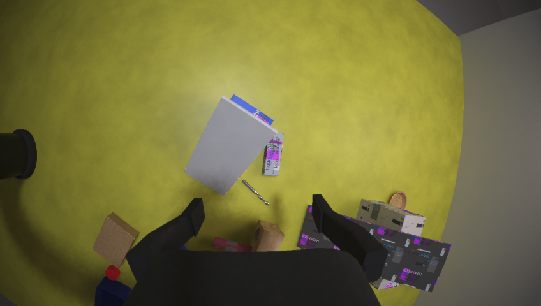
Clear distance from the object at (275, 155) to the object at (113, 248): 214 mm
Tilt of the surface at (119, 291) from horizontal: 90°
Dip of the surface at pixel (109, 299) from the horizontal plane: 0°
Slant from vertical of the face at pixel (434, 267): 42°
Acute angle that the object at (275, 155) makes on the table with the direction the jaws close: 81°
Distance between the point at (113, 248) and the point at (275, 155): 287 mm
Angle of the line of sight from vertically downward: 13°
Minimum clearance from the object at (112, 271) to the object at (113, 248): 18 mm
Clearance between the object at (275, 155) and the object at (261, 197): 24 mm
